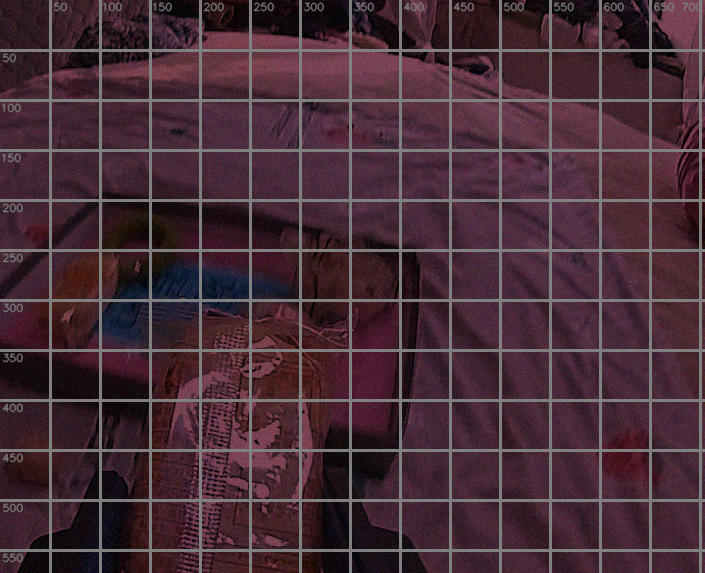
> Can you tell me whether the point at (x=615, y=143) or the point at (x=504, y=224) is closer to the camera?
the point at (x=504, y=224)
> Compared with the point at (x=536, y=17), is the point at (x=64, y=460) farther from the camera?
no
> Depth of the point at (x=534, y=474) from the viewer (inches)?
~13.4 inches
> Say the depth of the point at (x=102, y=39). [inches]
~46.4 inches
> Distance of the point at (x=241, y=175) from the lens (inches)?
~24.9 inches
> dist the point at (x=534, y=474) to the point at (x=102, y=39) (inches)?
~51.5 inches
